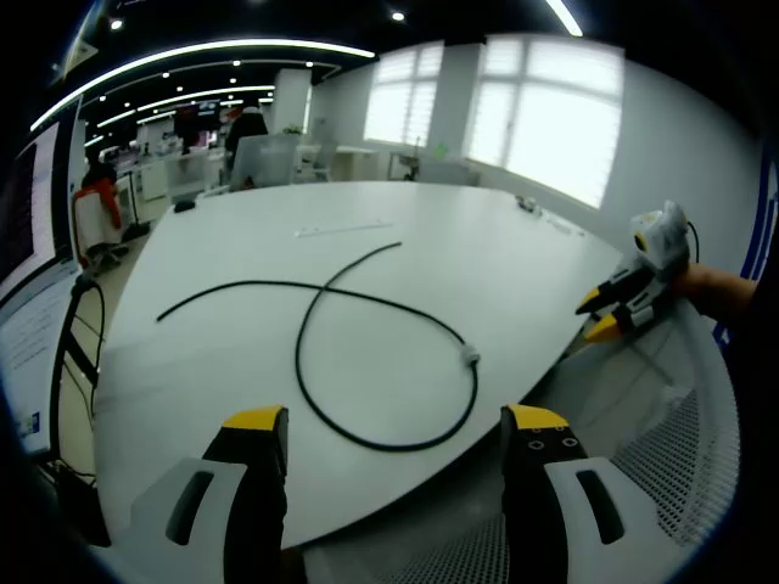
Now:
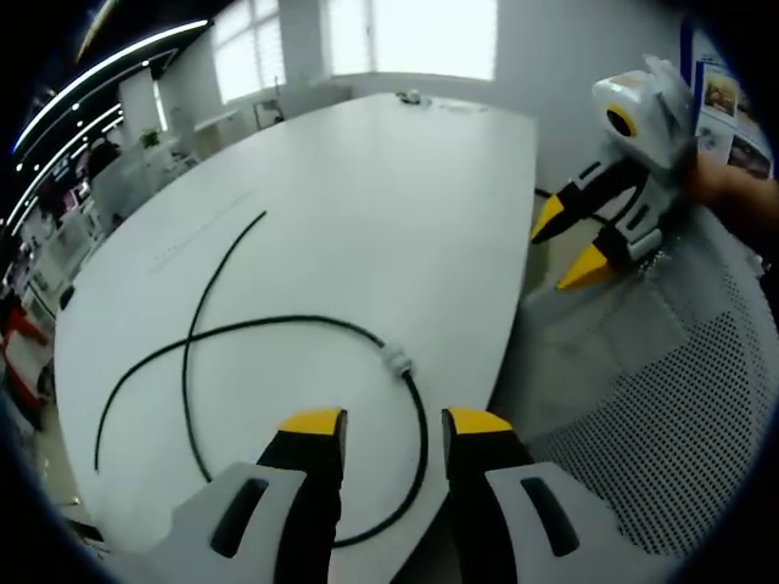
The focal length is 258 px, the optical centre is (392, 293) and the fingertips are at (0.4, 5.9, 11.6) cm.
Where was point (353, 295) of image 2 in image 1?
[454, 312]
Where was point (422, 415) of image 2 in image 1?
[475, 390]
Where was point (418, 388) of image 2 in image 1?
[478, 375]
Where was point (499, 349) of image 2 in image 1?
[536, 378]
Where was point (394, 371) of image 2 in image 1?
[467, 359]
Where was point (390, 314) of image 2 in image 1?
[474, 333]
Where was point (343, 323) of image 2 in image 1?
[442, 323]
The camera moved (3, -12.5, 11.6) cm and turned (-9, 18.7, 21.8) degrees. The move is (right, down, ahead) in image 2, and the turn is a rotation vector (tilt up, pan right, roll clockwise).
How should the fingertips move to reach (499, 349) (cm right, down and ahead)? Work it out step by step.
Match in image 1: (536, 378)
Lens distortion: too large to triangulate
Depth ≈ 25.1 cm
Right of the camera ≈ 11.3 cm
Down from the camera ≈ 5.9 cm
Offset = (right, down, depth) − fingertips = (11.3, 5.9, 25.1) − (0.4, 5.9, 11.6) = (10.9, 0.0, 13.5) cm
Between the fingers? no
